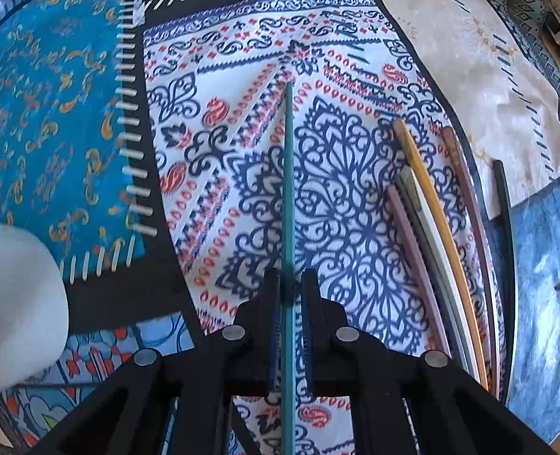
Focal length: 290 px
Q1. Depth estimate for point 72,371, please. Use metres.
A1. Estimated at 0.115 m.

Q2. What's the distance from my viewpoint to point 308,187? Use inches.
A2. Point 308,187 sits about 5.3 in away.

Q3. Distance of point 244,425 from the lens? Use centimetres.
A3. The depth is 12.0 cm.

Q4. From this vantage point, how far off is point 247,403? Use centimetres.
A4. Maybe 12.2 cm.

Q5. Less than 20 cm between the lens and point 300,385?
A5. Yes.

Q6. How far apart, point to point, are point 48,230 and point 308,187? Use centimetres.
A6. The distance is about 14.6 cm.

